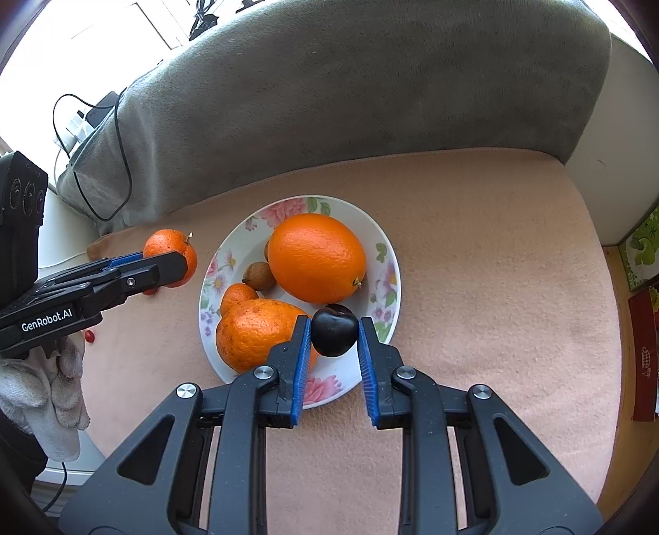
what is distance of pixel (x=370, y=110) to the camera
In centimeters, please. No need to be exact.
Answer: 18
Pixel (x=328, y=67) or pixel (x=228, y=193), which one's closer?
Answer: pixel (x=328, y=67)
Could you check if pixel (x=279, y=363) is closer to the camera than 20 cm?
Answer: yes
